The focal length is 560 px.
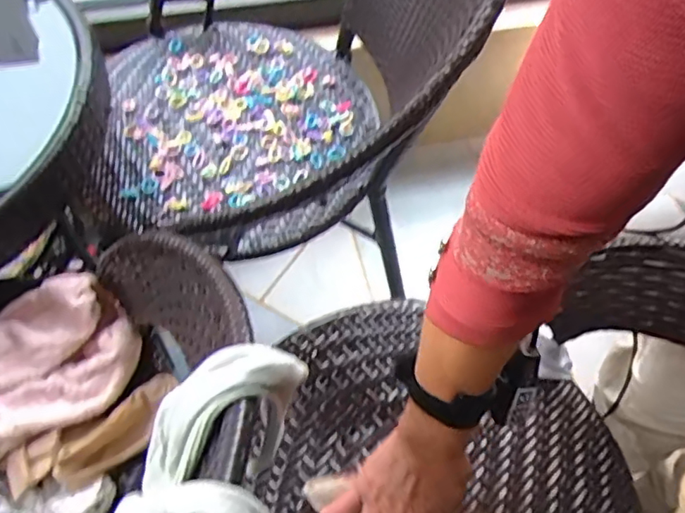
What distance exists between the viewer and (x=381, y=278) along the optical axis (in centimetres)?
121.6

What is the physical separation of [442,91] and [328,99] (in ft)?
1.378

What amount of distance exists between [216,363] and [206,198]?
1.490 feet

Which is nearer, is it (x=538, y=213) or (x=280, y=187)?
(x=538, y=213)

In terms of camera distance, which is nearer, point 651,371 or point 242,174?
point 651,371

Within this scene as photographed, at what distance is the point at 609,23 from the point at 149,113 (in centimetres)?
75.5

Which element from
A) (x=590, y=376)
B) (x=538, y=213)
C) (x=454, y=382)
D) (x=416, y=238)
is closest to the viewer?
(x=538, y=213)

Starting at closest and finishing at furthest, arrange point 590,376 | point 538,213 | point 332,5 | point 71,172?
point 538,213 → point 71,172 → point 590,376 → point 332,5

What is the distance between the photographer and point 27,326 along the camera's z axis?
0.600 m

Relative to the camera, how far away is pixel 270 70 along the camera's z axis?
900mm

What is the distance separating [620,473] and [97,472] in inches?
21.09

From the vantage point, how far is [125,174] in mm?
782

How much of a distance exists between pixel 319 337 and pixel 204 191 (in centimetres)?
27.4

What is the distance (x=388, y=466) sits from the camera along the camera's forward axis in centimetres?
48.8

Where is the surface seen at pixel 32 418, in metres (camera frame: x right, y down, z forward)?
(-0.310, 0.162, 0.560)

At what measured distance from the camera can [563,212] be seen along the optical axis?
0.943 feet

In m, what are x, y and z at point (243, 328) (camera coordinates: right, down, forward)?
(-0.067, 0.049, 0.380)

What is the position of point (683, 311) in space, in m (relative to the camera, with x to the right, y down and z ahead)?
(0.310, 0.050, 0.507)

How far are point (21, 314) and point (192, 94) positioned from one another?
0.418 meters

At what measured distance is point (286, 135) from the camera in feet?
2.706

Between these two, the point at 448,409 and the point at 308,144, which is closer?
the point at 448,409

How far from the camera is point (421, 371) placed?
1.368 feet

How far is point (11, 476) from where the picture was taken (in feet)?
1.822
